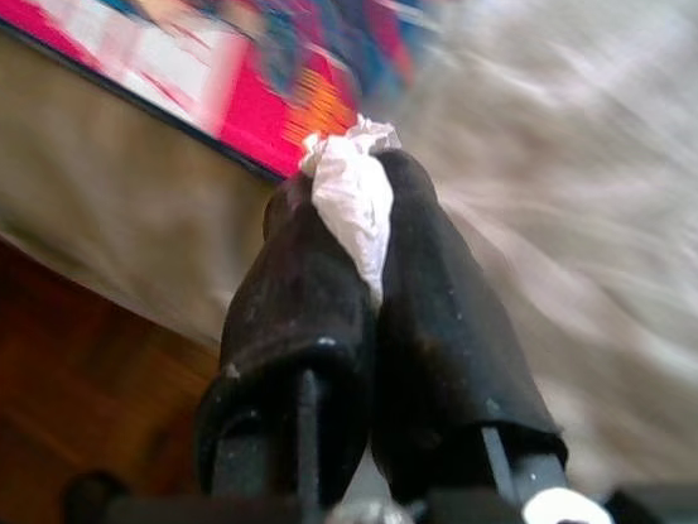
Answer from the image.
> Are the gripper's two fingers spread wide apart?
No, the two fingers are close together.
> From the camera, how far is the spot at <539, 244>?
Roughly 6.7 inches.
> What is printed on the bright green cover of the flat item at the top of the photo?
The flat item at the top isn't bright green; it is mostly pink with patches of white, blue and orange.
> Compute the depth of the small crumpled white tissue at <351, 201> in camera coordinates.
Roughly 2.6 inches.
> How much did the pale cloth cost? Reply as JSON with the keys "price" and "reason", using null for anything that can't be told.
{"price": null, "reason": "The photo doesn't show what the cloth cost."}
> How far is the spot at <539, 244> located from the small crumpled white tissue at <351, 201>?
Roughly 4.8 inches.
> depth of the spot at <605, 214>
Roughly 6.7 inches.
